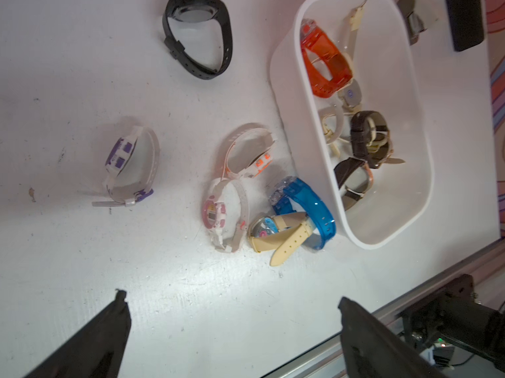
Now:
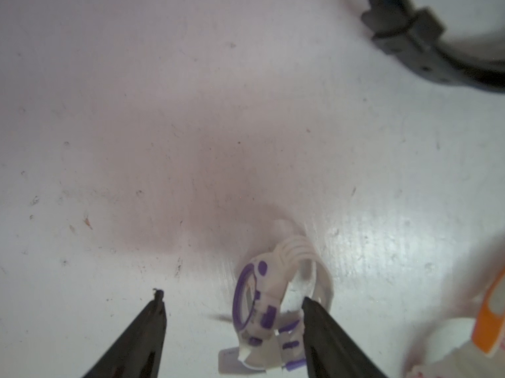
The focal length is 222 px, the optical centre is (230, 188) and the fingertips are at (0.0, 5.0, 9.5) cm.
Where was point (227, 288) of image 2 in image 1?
[99, 171]
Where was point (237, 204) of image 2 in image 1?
[109, 114]
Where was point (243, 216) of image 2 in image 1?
[113, 122]
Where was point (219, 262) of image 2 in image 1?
[94, 152]
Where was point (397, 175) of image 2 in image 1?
[186, 109]
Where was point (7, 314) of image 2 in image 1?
out of view
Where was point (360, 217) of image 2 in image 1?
[173, 127]
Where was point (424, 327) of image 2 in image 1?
[206, 184]
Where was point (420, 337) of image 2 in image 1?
[205, 189]
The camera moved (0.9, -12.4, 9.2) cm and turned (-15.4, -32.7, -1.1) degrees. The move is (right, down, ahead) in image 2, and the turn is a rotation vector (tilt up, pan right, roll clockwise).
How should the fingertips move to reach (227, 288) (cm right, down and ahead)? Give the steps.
In image 1: (99, 171)
Lens distortion: small
Without the rotation = (99, 171) rotated by (15.4, 32.7, 1.1) degrees = (237, 113)
Disparity in y = 113 - 288 = -175 px
Pixels from centre = 113 - 188 = -75 px
Depth = (focal length * move down - pixels from centre * move ahead) / disparity = (222 * (-12.4) - (-75) * 9.2) / (-175) = (-2752.8 - (-690)) / (-175) = -2062.8 / (-175) = 11.8 cm
Right of the camera ~ -0.2 cm
Down from the camera ~ 5.0 cm
Offset = (right, down, depth) - fingertips = (-0.2, 5.0, 11.8) - (0.0, 5.0, 9.5) = (-0.2, 0.0, 2.3) cm
Would the fingertips close on that exact spot? no
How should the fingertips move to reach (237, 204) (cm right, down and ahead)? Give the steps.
In image 1: (109, 114)
Lens distortion: small, but non-square pixels can throw off triangulation
Depth by eye ~ 10.8 cm
Right of the camera = (x - centre x) * depth / focal length = (237 - 230) * 10.8 / 222 = 0.3 cm
Down from the camera = (y - centre y) * depth / focal length = (204 - 188) * 10.8 / 222 = 0.8 cm
Offset = (right, down, depth) - fingertips = (0.3, 0.8, 10.8) - (0.0, 5.0, 9.5) = (0.3, -4.2, 1.3) cm
Would the fingertips close on that exact spot? no
